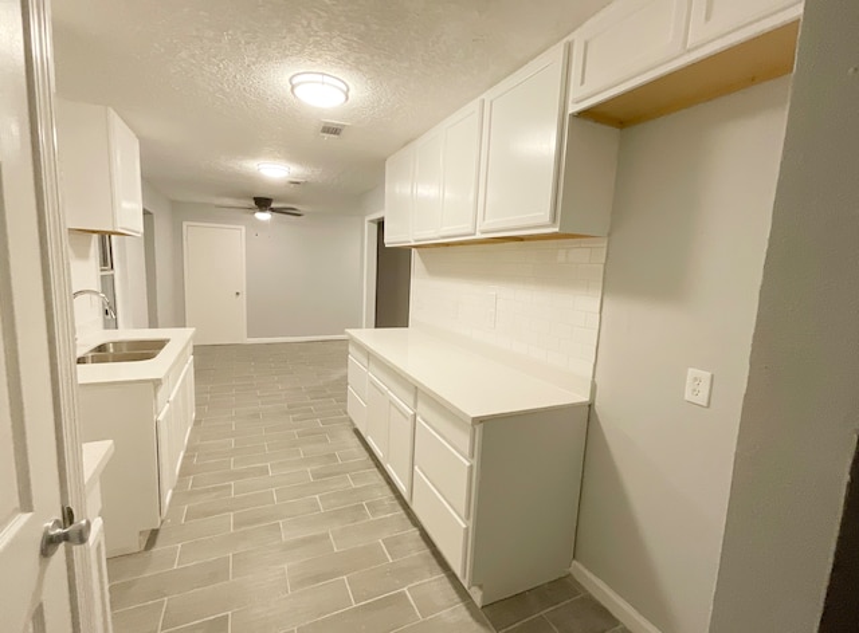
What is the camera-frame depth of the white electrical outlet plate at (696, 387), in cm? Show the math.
Edges: (700, 369), (696, 405)
Actual span parallel to the image plane: about 12.7 cm
Span in the image = sqrt((700 - 696)^2 + (405 - 369)^2) = 36 px
Focal length: about 390 px
Depth = focal length * actual span / span in the image = 390 * 12.7 / 36 = 137.6 cm
